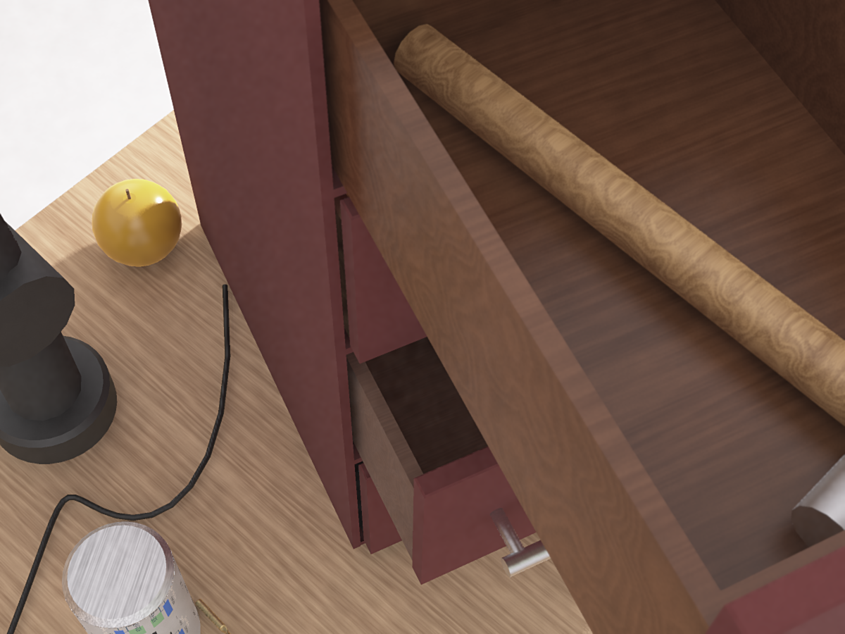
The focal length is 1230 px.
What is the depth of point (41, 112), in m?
2.246
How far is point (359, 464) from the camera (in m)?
0.758
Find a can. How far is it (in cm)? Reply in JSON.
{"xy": [127, 583], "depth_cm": 72.5}
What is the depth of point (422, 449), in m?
0.751
